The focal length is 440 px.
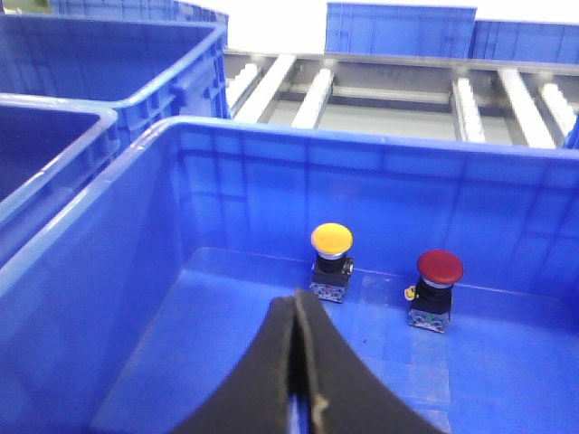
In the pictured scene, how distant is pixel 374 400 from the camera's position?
69mm

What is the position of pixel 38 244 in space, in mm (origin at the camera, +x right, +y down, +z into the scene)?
(-154, 22, 270)

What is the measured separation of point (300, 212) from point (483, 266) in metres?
0.180

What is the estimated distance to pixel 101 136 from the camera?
39.8 cm

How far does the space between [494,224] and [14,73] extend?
78.4cm

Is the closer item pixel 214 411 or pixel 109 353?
pixel 214 411

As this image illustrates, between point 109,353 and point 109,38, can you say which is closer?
point 109,353

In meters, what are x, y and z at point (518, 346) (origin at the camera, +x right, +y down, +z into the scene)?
(0.193, 0.119, 0.383)

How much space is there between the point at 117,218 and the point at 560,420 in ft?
1.195

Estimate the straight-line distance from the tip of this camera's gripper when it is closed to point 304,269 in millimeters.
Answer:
347

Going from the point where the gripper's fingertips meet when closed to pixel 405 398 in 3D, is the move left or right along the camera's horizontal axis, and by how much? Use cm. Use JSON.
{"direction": "right", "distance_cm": 8.6}

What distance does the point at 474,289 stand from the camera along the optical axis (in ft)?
1.426

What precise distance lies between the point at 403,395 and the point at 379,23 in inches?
35.11

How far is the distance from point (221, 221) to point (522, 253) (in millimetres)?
290

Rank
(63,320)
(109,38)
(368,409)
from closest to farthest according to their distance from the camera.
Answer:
(368,409) < (63,320) < (109,38)

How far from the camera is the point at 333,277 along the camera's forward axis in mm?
410

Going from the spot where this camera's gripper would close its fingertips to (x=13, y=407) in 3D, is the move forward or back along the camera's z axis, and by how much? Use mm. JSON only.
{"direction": "forward", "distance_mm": 137}

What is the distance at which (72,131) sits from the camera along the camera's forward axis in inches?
17.00

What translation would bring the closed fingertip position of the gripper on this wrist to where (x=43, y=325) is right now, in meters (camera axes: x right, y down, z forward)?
(-0.152, 0.040, 0.155)

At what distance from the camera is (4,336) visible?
24.4 centimetres

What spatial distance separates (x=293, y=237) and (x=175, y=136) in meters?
0.152

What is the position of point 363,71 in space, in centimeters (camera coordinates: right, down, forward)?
(13.9, -26.8, 87.9)

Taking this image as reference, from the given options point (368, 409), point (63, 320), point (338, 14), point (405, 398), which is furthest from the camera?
point (338, 14)

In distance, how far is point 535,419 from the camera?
33.1 centimetres

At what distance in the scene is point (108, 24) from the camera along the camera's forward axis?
686 millimetres

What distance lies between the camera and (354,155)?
1.249ft

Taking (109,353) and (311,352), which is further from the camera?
(109,353)
